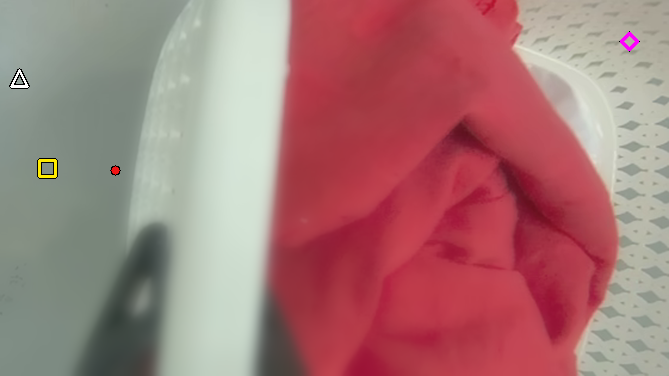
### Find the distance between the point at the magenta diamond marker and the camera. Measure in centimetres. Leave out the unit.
25.3

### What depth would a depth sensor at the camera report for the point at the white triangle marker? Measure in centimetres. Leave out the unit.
31.4

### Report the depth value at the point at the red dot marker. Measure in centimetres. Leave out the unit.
35.4

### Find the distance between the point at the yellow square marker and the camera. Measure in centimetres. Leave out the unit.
32.8

